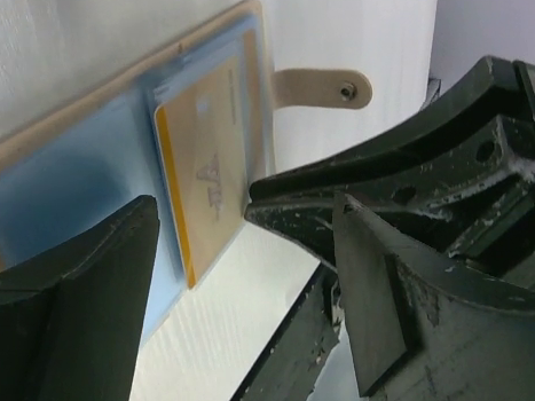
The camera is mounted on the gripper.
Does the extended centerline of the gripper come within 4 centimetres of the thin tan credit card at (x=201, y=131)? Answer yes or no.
yes
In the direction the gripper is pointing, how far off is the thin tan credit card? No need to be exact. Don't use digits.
four centimetres
